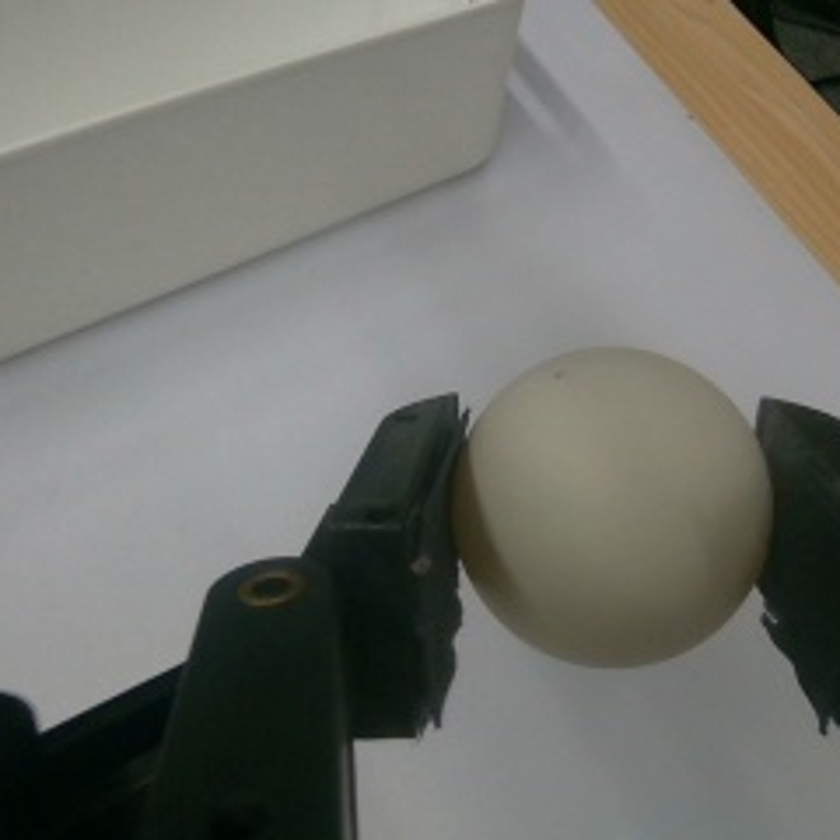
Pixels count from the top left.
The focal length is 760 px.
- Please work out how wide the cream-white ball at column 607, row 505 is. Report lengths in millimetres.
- 37 millimetres
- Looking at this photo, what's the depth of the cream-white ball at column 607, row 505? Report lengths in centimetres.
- 8.2 centimetres
